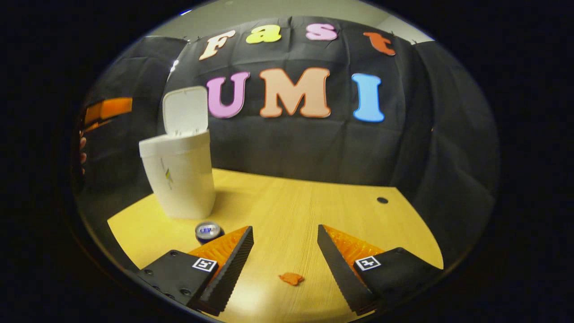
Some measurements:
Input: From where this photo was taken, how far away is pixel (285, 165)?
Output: About 75.7 cm from the camera.
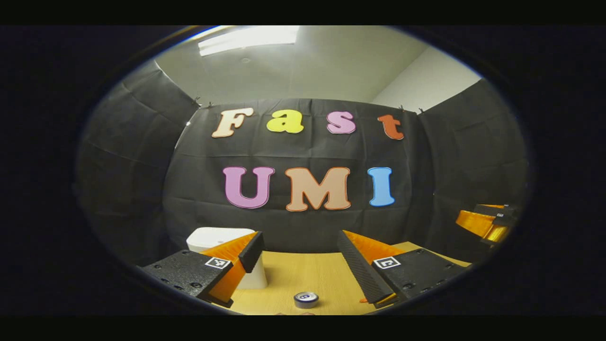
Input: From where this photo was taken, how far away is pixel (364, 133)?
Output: About 80.7 cm from the camera.
